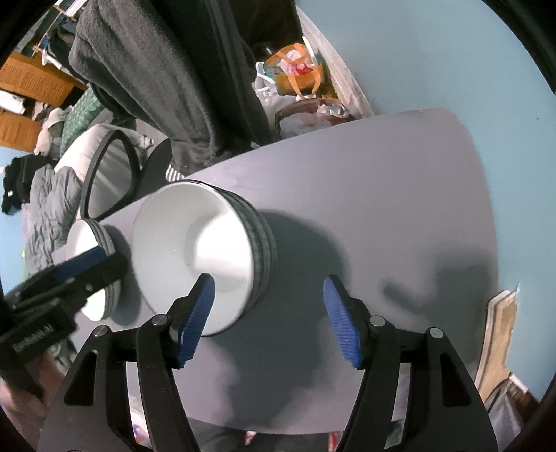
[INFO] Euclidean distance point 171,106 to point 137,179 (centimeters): 33.2
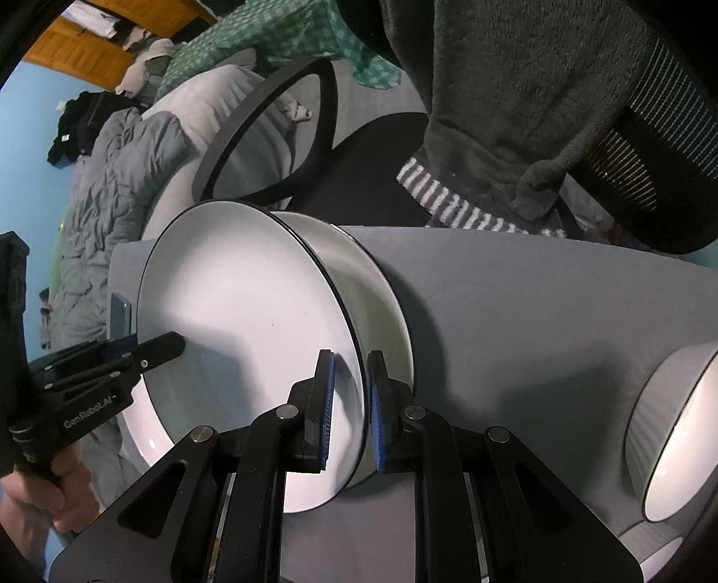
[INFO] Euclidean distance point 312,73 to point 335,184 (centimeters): 16.8
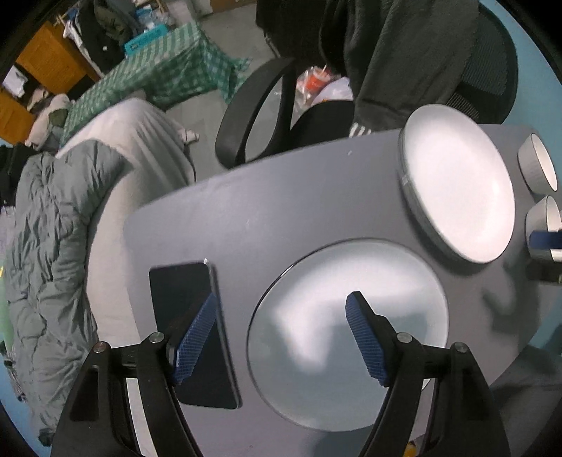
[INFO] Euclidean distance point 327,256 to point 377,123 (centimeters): 38.1
